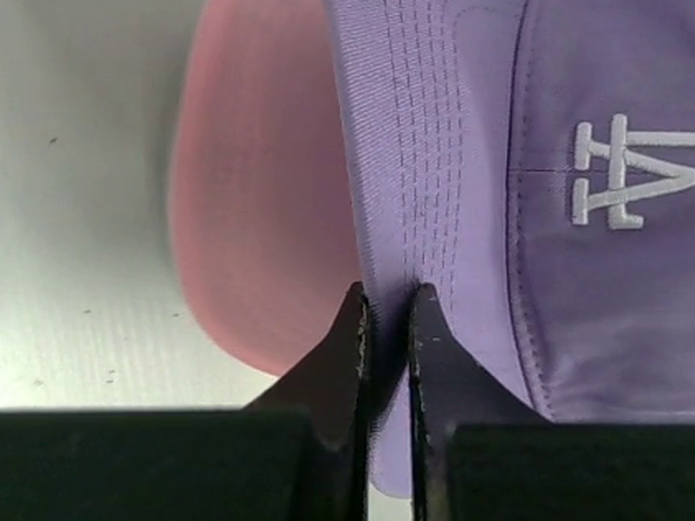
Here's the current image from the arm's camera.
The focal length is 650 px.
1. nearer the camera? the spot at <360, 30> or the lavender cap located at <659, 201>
The spot at <360, 30>.
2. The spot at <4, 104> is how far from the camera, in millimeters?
Around 193 mm.
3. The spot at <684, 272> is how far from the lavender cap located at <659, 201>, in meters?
Around 0.019 m.
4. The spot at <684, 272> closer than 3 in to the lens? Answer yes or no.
No.
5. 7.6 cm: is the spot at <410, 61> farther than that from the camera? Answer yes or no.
Yes.
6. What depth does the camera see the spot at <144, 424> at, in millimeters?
Around 37 mm.
